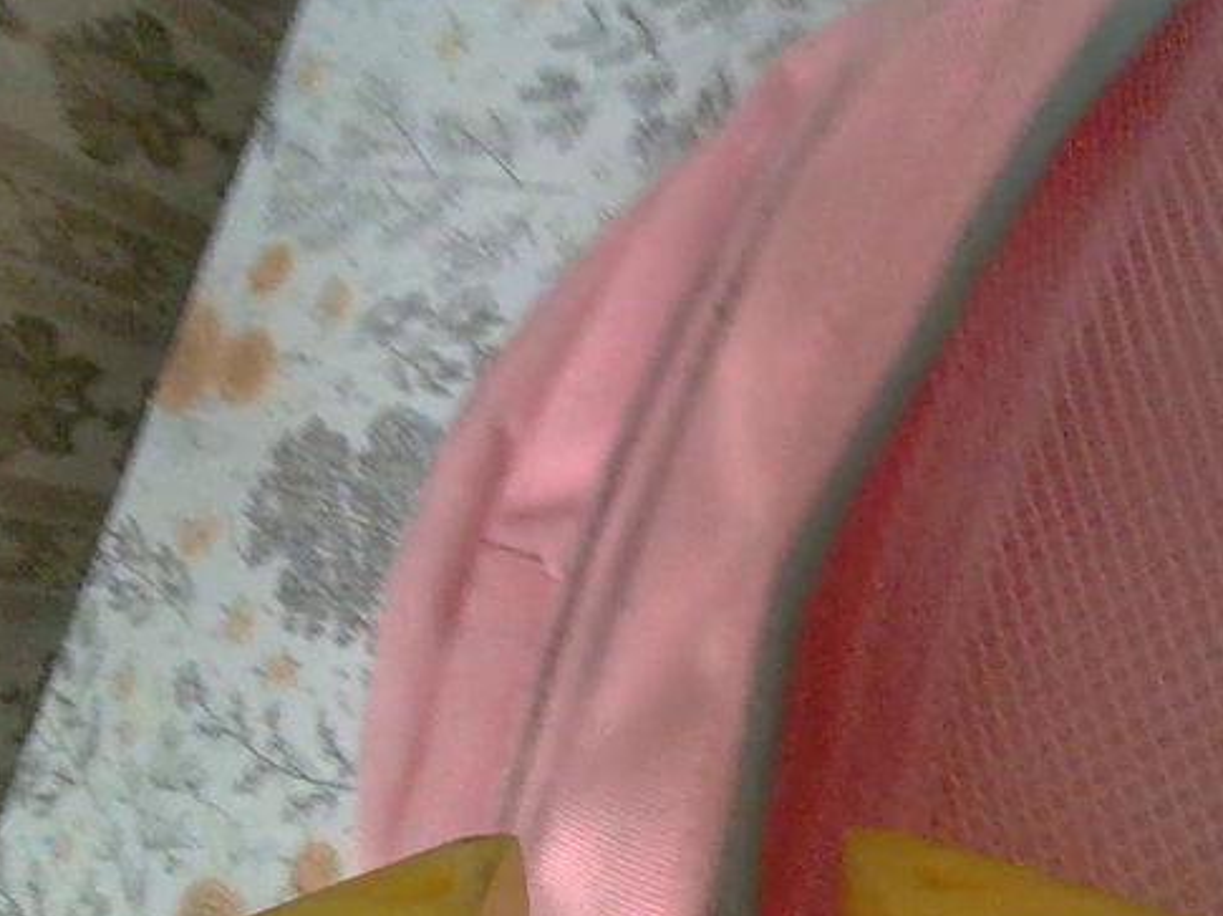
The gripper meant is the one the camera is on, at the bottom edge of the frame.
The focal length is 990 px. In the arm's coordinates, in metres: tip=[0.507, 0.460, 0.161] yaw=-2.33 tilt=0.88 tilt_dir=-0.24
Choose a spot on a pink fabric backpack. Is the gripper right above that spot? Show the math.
Pink fabric backpack: pixel (972, 475)
Where the gripper would land: (736, 869)
Error right in the image ≈ 0.025 m
Error up in the image ≈ 0.043 m
Image right, in the arm's axes = (cos(yaw), sin(yaw)) = (cos(-2.33), sin(-2.33)) = (-0.688, -0.725)
Image up, in the arm's axes = (-sin(yaw), cos(yaw)) = (0.725, -0.688)
Move = error right × image right + error up × image up = 0.025 × (-0.688, -0.725) + 0.043 × (0.725, -0.688) = (0.014, -0.048) m
Goal = tip + move = (0.507, 0.460) + (0.014, -0.048) = (0.521, 0.412) m
Distance to move = √(0.014² + (-0.048)²) = 0.050 m
Lined up (within 0.02 m)? 0.050 ≥ 0.02, so no
